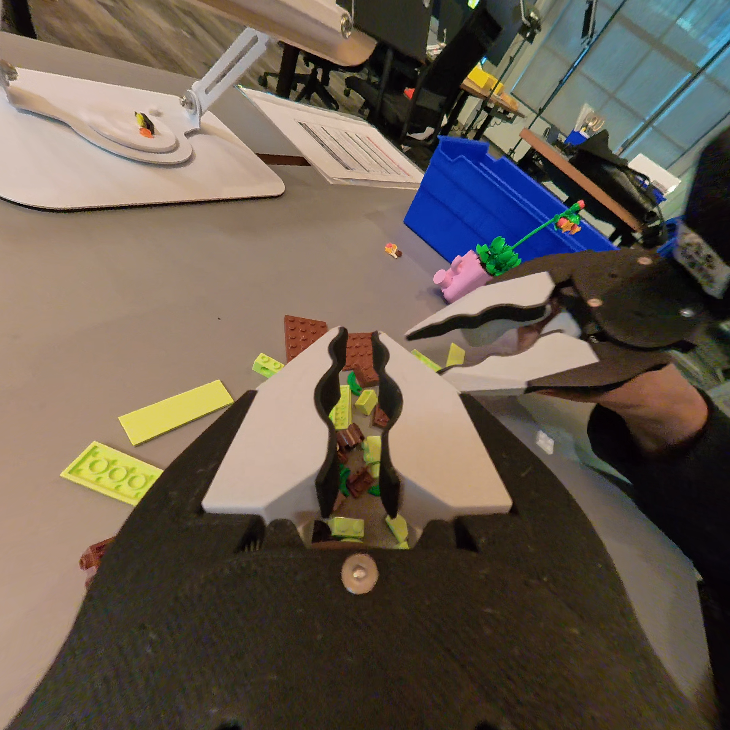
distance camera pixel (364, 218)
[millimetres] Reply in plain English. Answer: Roughly 378 millimetres from the viewpoint.
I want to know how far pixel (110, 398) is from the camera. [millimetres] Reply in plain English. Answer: Close to 148 millimetres.
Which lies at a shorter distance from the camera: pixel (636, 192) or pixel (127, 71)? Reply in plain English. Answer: Looks like pixel (127, 71).
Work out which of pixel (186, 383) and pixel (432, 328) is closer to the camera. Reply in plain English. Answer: The nearer one is pixel (186, 383).
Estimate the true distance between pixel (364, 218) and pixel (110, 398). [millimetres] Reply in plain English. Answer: About 327 millimetres.
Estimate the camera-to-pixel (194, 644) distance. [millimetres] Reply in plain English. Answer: Maybe 43 millimetres.
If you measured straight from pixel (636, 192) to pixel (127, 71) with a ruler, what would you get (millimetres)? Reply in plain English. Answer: The distance is about 1599 millimetres.
